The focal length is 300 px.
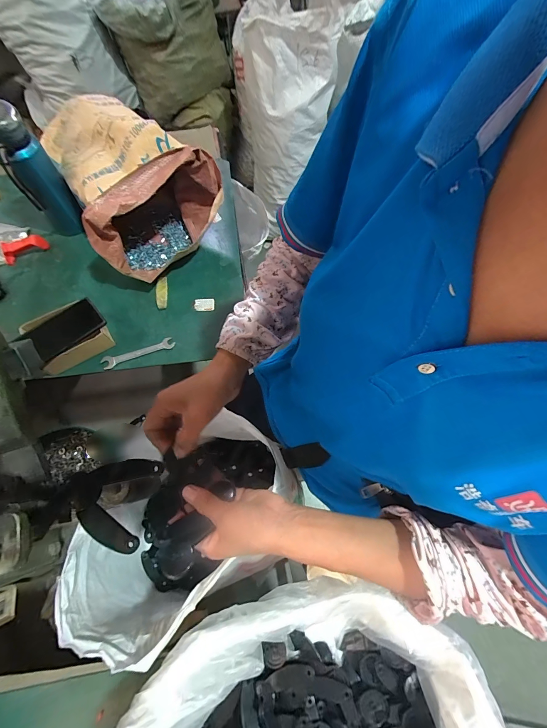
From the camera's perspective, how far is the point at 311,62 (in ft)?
2.847

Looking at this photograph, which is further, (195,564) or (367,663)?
(195,564)

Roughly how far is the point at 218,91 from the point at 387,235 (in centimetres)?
185.2

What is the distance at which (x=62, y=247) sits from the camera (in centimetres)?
63.8

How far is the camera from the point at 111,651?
38.3 cm

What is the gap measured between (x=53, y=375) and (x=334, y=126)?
574mm

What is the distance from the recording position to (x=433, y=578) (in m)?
0.257

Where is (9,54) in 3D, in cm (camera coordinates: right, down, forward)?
(-71.4, -83.9, 80.0)

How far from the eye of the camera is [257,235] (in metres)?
1.007

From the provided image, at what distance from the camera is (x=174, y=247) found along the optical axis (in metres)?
0.677

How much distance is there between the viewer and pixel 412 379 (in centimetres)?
19.4

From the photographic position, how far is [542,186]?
0.391ft

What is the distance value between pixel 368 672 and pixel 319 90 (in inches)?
56.38

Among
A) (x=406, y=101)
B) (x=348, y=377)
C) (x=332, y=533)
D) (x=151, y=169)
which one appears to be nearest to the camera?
(x=406, y=101)

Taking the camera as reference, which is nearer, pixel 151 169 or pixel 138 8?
pixel 151 169

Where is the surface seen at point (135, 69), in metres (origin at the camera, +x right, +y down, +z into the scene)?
(-0.542, -1.163, 1.164)

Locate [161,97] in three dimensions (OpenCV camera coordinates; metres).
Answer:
(-0.476, -1.139, 1.261)

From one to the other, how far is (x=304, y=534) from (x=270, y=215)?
1665 mm

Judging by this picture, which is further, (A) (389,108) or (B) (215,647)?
(B) (215,647)

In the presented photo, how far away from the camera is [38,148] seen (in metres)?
0.505

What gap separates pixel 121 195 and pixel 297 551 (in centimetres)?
59.1

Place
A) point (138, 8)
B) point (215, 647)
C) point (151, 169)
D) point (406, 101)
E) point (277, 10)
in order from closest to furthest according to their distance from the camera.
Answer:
point (406, 101) → point (215, 647) → point (151, 169) → point (138, 8) → point (277, 10)

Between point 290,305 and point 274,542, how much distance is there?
265 mm
